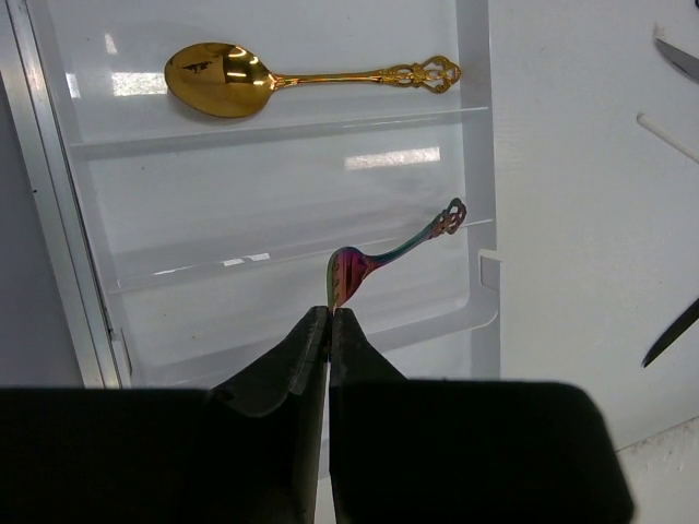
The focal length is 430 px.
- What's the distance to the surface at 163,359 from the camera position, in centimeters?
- Approximately 28.4 cm
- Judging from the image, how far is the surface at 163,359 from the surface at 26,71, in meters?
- Approximately 0.183 m
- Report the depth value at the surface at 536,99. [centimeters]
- Approximately 35.1 cm
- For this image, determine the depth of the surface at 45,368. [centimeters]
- Approximately 26.0 cm
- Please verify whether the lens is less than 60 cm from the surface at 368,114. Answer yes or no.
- Yes
